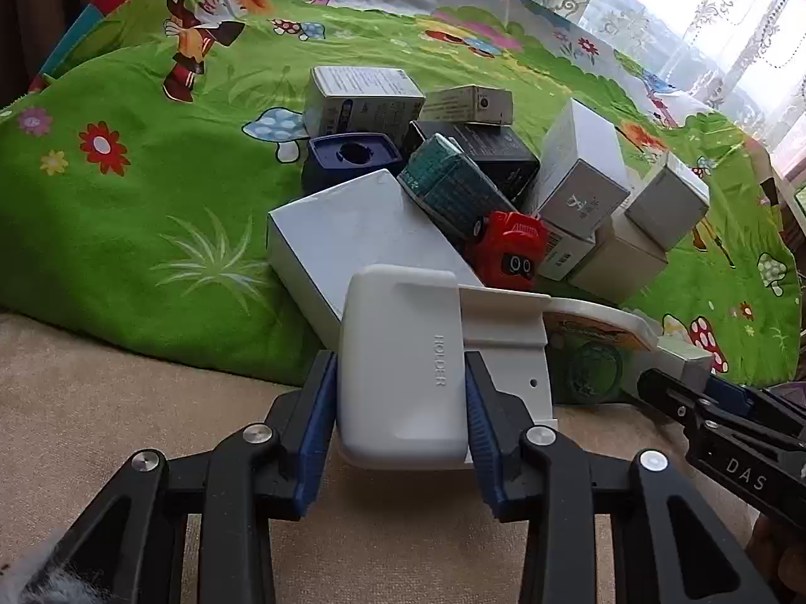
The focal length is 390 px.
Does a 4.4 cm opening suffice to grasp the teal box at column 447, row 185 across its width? yes
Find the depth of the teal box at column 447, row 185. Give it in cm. Roughly 17.4 cm from the viewpoint.
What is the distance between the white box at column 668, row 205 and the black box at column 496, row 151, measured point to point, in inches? Approximately 4.5 in.
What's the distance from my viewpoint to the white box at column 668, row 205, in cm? About 19.1 cm.
